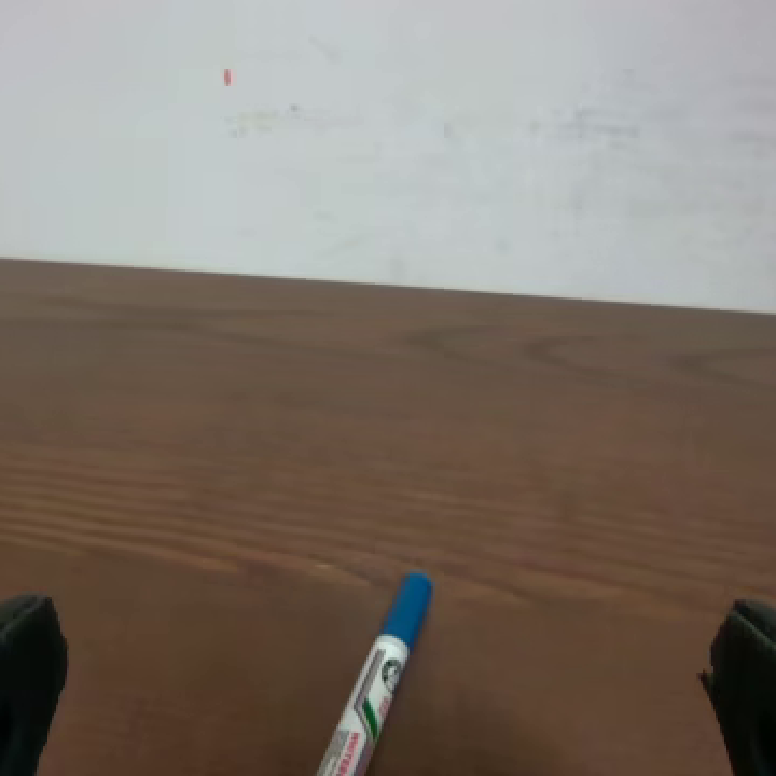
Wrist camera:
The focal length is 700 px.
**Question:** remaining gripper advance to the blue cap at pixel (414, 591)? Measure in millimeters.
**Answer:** 165

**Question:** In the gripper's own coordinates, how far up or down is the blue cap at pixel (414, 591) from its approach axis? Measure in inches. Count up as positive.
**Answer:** -5.6

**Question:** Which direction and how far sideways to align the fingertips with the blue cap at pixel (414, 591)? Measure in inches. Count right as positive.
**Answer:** +0.6

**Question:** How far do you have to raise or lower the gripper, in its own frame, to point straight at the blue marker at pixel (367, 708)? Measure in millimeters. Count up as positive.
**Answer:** -143

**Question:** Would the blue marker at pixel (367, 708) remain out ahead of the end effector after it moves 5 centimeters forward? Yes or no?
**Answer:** yes

